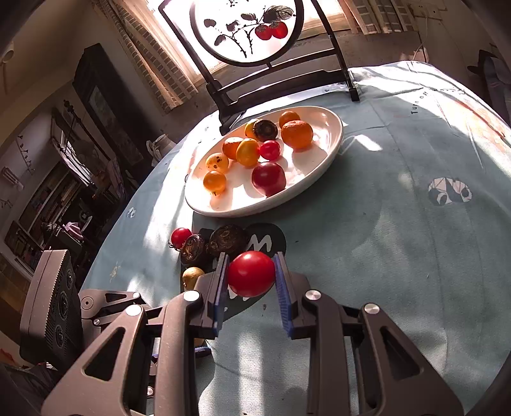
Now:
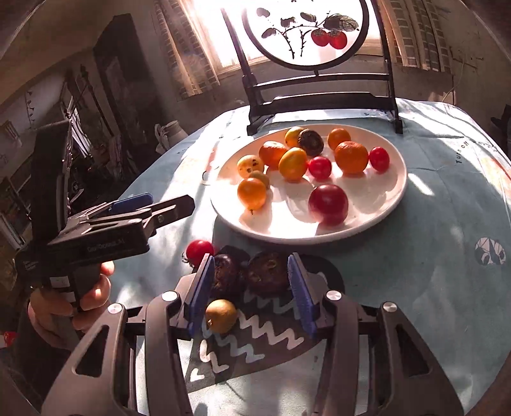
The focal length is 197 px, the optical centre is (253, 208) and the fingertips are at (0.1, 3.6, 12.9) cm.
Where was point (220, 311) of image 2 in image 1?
[191, 274]
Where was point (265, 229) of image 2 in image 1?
[226, 208]
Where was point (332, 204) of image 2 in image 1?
[269, 178]
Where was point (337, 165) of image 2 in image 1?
[286, 144]
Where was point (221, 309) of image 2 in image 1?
[191, 273]
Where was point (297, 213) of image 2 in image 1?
[251, 191]
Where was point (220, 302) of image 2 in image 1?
[192, 269]
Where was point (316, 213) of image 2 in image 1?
[259, 188]
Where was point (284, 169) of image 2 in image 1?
[241, 158]
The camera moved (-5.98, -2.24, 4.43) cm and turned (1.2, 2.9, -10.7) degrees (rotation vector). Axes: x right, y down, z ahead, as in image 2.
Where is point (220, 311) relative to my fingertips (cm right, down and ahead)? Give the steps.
In image 1: (191, 274)
Lens distortion: too large to triangulate
Depth ~ 13.8 cm
Right of the camera ~ -2.5 cm
Down from the camera ~ 8.0 cm
Offset = (right, down, depth) - fingertips = (-2.5, 8.0, 13.8) - (0.1, 3.6, 12.9) = (-2.6, 4.4, 0.9) cm
Between the fingers? no
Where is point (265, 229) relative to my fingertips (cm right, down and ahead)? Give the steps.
In image 1: (226, 208)
Lens distortion: small
With the camera's turn undone = (226, 208) rotated by (-1.2, -2.9, 10.7) degrees = (216, 206)
Disparity in x = 216 - 265 = -49 px
Pixels from centre = 216 - 253 = -37 px
Depth = (focal length * move right - pixels from centre * move ahead) / disparity = (197 * (-5.98) - (-37) * 4.43) / (-49) = (-1178.06 - (-163.91)) / (-49) = -1014.15 / (-49) = 20.7 cm
Right of the camera = (x - centre x) * depth / focal length = (265 - 253) * 20.7 / 197 = 1.3 cm
Down from the camera = (y - centre y) * depth / focal length = (229 - 208) * 20.7 / 197 = 2.2 cm
Offset = (right, down, depth) - fingertips = (1.3, 2.2, 20.7) - (0.1, 3.6, 12.9) = (1.2, -1.4, 7.8) cm
Between the fingers? no
